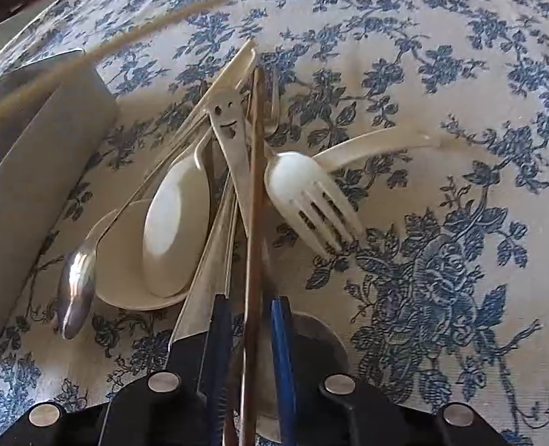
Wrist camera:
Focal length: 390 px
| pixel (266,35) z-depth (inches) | 11 |
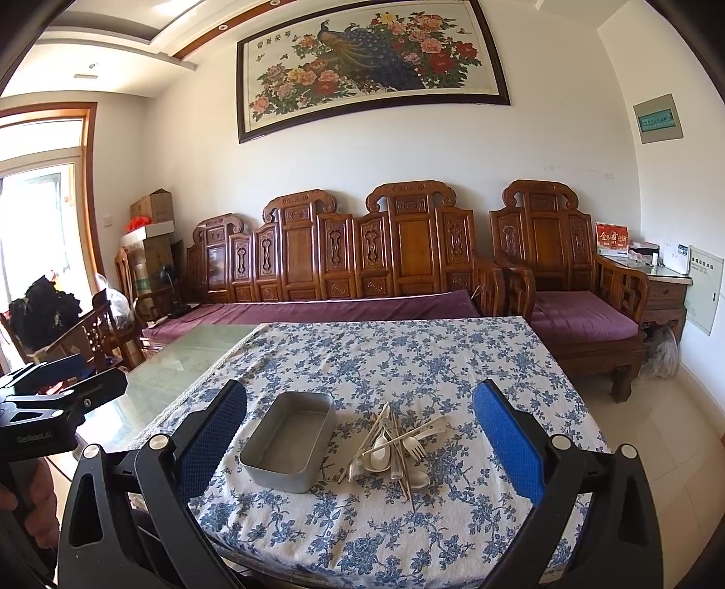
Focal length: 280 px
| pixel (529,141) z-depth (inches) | 49 |
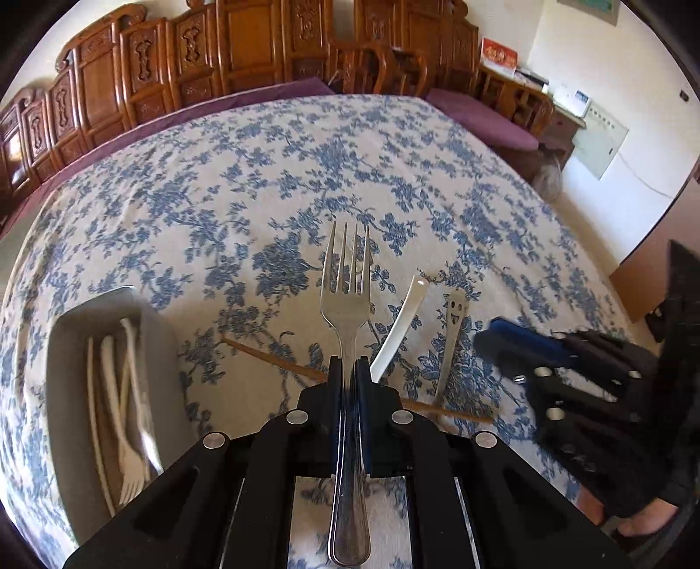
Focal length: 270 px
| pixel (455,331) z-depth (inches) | 8 |
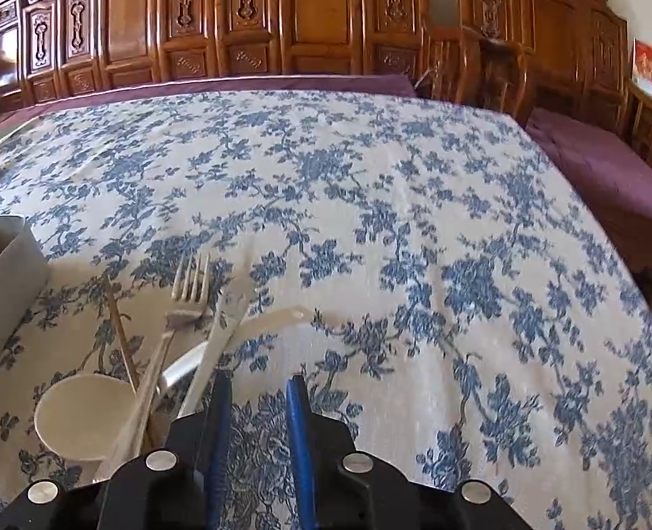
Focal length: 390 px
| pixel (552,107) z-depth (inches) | 44 |
